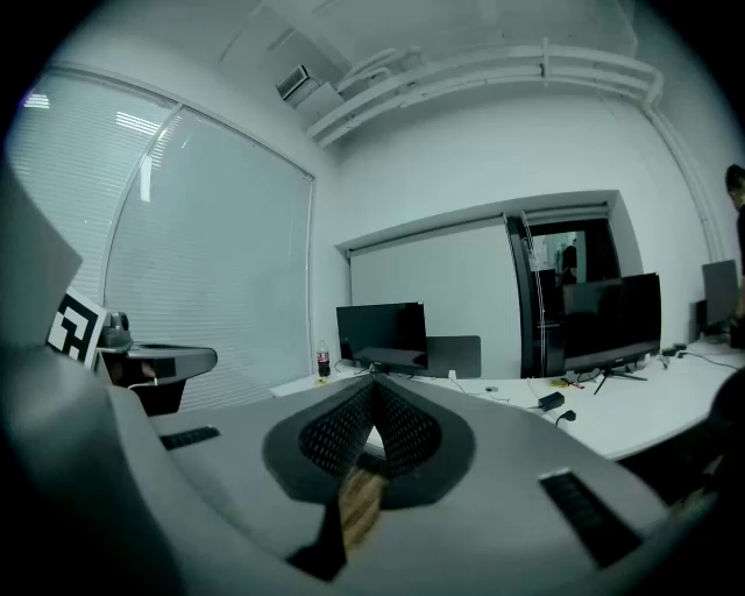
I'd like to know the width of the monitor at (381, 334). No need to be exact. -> Around 37 cm.
